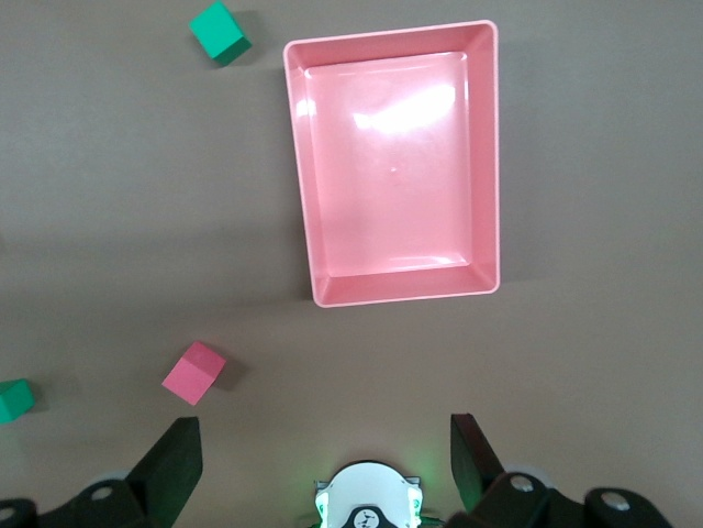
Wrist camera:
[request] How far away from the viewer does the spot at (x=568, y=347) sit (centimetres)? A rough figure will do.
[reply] 68 centimetres
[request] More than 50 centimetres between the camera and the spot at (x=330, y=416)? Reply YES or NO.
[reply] YES
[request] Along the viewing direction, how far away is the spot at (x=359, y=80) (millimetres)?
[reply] 574 millimetres
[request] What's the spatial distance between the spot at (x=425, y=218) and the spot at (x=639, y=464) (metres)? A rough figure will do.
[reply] 0.59 metres
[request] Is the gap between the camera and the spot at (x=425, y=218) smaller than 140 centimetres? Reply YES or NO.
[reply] YES
